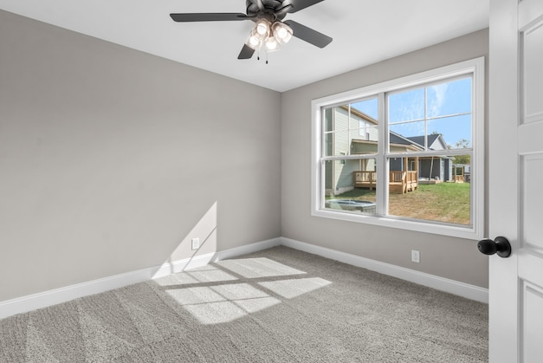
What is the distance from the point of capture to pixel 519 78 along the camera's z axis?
0.90m

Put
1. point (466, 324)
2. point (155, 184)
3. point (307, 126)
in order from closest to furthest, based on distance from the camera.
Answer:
point (466, 324)
point (155, 184)
point (307, 126)

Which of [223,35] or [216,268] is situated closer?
[223,35]

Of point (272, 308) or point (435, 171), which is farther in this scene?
point (435, 171)

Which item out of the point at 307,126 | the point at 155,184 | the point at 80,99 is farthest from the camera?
the point at 307,126

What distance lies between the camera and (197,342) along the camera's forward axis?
1.97 m

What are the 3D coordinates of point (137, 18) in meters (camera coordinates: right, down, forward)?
(-1.17, -1.42, 2.38)

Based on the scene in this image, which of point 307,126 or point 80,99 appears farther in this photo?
point 307,126

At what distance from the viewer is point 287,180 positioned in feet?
14.5

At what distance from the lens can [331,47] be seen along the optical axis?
9.53 ft

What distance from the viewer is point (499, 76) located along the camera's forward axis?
3.18 feet

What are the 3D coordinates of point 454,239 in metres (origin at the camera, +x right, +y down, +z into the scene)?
(1.82, 0.58, 2.74)

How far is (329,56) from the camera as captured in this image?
3130mm

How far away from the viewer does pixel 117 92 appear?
2828mm

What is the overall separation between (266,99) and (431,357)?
3659mm

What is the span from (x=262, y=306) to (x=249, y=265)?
1.06m

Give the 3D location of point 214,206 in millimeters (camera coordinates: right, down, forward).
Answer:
(-768, 336, 3675)

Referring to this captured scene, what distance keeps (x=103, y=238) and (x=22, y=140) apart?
3.64ft

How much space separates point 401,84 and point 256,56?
1672mm

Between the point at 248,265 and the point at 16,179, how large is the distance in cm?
249

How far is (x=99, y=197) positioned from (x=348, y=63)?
3.16 m

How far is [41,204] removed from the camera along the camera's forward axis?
2414 millimetres

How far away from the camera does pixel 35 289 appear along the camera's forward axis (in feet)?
7.87
